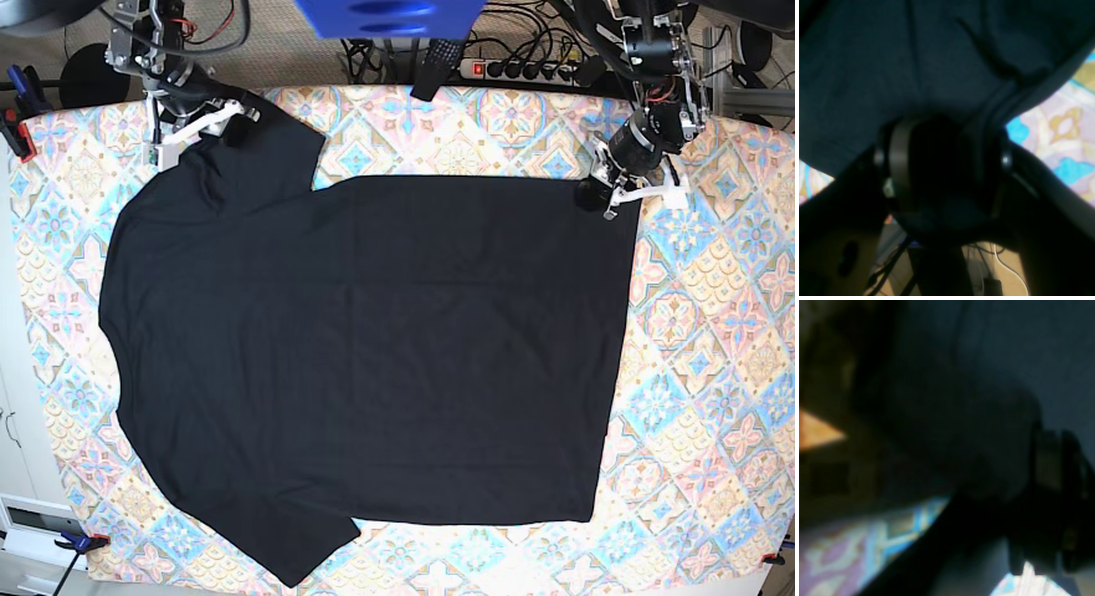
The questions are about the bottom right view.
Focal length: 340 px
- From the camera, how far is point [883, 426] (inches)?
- Point [883, 426] sits about 3.3 inches away.
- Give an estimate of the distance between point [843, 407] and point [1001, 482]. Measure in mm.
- My estimate is 42 millimeters.
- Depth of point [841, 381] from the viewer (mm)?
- Estimated at 80 millimeters.
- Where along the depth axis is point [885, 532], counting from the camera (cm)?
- Point [885, 532] sits about 9.9 centimeters away.
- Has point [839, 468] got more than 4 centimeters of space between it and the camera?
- yes
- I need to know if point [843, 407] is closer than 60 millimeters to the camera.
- no
